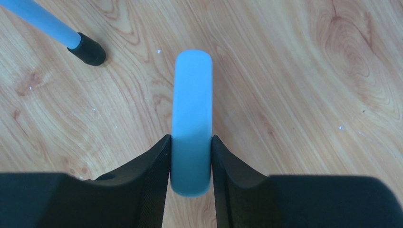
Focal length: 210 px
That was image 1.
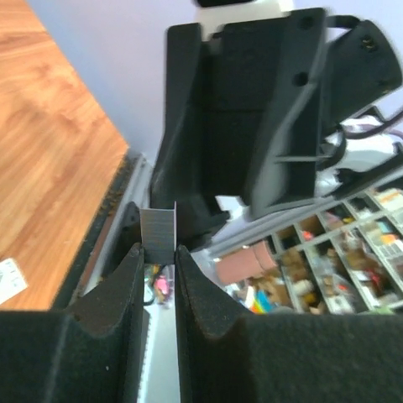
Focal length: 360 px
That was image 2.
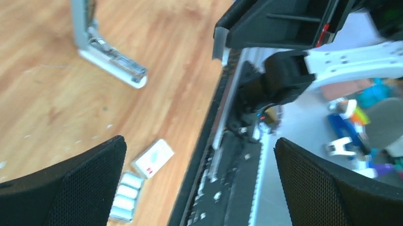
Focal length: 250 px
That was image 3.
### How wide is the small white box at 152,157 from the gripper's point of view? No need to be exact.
Around 3 cm, I'd say.

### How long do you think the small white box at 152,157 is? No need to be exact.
That's around 6 cm.

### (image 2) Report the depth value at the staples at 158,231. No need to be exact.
The camera is 14 cm from the staples at 158,231.

